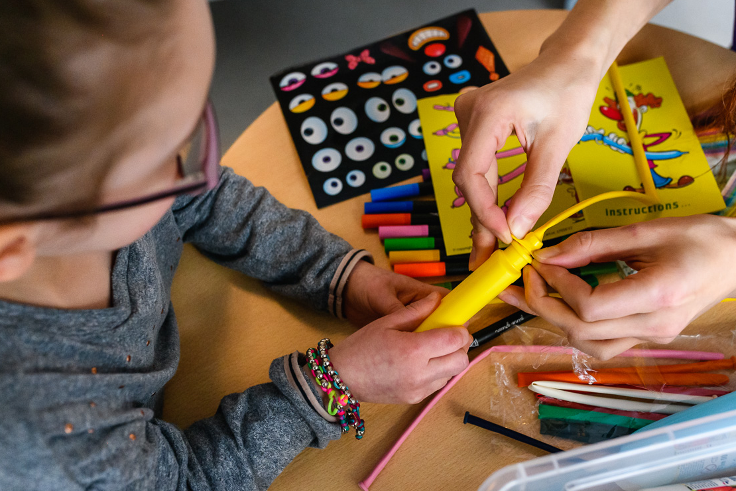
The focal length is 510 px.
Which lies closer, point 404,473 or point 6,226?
point 6,226

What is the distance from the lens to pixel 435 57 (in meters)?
0.76

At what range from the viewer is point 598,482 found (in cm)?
38

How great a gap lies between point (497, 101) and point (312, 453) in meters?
0.40

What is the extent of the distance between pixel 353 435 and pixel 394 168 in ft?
1.11

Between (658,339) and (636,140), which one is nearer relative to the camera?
(658,339)

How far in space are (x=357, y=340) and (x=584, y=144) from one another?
0.39 meters

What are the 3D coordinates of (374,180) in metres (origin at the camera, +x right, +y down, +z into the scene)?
(0.01, -0.08, 0.67)

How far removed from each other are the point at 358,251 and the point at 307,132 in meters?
0.22

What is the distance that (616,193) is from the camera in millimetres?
529

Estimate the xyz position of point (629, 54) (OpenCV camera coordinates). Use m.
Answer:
(0.38, -0.28, 0.73)

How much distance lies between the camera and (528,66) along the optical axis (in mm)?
571

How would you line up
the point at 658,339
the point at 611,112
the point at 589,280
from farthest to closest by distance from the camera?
the point at 611,112 → the point at 589,280 → the point at 658,339

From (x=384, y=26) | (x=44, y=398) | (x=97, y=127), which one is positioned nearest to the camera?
(x=97, y=127)

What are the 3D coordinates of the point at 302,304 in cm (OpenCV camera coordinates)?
(-8, 7, 59)

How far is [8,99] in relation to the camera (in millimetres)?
270

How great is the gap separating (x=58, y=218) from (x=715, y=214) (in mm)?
663

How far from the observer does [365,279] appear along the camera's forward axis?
563 millimetres

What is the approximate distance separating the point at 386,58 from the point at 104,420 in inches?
24.0

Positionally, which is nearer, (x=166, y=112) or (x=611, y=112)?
(x=166, y=112)

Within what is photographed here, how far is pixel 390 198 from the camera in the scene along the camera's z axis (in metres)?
0.65

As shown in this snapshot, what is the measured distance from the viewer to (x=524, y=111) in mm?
525

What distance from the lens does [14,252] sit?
0.32 meters
